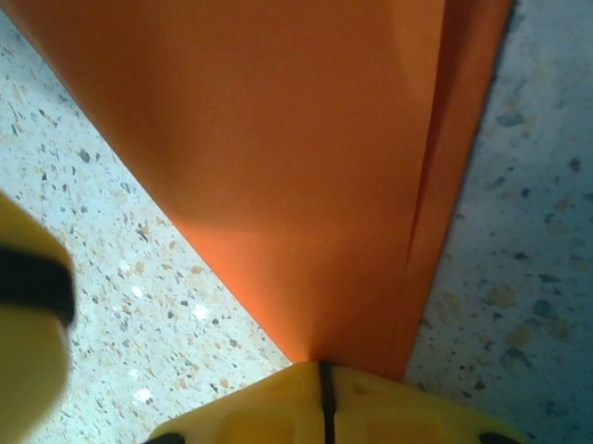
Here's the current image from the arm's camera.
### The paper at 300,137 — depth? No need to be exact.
It's roughly 7cm from the lens.

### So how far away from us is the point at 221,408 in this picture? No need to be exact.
It's about 7cm away.

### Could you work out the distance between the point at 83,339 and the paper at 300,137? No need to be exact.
Roughly 12cm.

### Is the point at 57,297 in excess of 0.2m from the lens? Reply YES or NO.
NO

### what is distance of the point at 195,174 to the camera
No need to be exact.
That's 9cm.

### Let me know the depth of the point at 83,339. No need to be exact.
Close to 15cm.

